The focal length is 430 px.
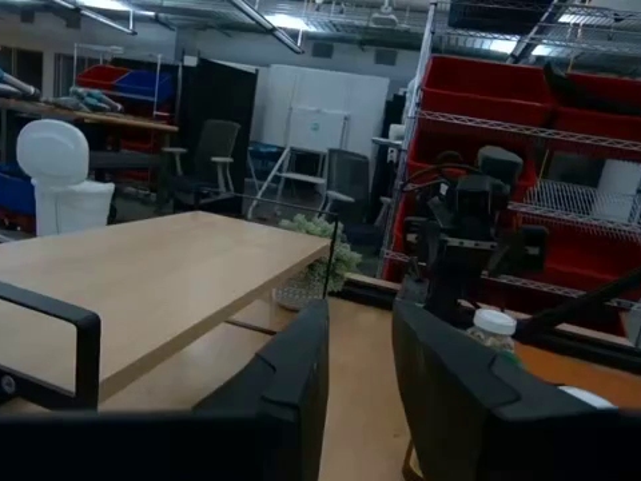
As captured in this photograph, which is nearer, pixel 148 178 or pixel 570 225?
pixel 570 225

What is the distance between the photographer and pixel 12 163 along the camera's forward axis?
2.981 meters

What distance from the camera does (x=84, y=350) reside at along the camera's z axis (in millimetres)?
162

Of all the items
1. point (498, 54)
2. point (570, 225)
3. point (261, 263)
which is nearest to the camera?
point (261, 263)

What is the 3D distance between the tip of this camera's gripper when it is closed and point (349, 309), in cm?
63.3

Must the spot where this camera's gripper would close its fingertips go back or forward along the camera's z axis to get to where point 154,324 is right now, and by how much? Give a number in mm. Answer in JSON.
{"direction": "forward", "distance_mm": 130}

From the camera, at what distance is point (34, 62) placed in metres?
4.593

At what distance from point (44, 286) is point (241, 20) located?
5223 millimetres

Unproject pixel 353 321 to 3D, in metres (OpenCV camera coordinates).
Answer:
(0.052, 0.128, 0.684)

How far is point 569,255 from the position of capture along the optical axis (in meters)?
2.027

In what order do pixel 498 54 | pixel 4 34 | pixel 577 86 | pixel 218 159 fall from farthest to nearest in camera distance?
pixel 4 34
pixel 218 159
pixel 498 54
pixel 577 86

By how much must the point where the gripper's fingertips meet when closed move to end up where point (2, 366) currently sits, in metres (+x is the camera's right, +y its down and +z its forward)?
(-0.142, 0.032, 0.067)

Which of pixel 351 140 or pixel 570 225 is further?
pixel 351 140

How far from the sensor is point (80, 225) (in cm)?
254.8

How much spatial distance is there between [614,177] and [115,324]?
2.488 metres

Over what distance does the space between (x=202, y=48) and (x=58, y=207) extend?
3.094m

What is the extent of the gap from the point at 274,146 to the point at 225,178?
4.095 feet

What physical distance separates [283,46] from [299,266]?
4954mm

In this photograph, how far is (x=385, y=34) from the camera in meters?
4.750

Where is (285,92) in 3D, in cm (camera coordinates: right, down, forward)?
(-40.2, -167.7, 493.2)

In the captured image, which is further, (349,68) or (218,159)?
(349,68)

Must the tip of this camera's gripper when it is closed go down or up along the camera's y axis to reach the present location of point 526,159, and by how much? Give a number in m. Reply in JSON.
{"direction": "up", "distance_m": 0.397}

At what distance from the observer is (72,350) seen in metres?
0.197

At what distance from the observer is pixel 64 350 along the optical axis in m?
0.196

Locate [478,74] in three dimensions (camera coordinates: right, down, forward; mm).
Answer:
(739, -776, 2015)

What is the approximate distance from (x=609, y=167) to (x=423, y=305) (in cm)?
192.3

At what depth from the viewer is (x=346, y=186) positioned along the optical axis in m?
3.577
